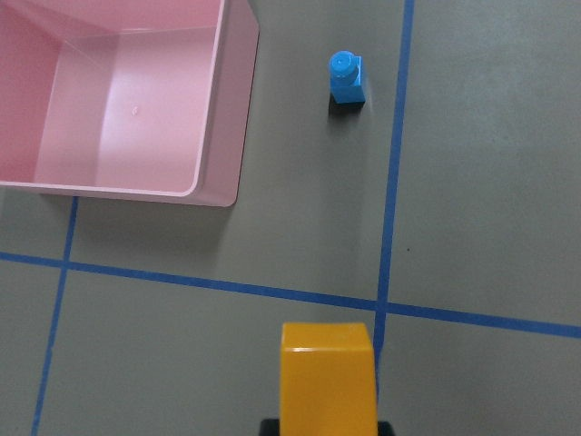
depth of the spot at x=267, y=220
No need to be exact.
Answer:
18 in from the camera.
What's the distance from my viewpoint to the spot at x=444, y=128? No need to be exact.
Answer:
It's about 16 in away.
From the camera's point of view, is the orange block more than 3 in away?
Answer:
yes
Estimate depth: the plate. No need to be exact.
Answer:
I can't answer that: there isn't a plate in the photo.
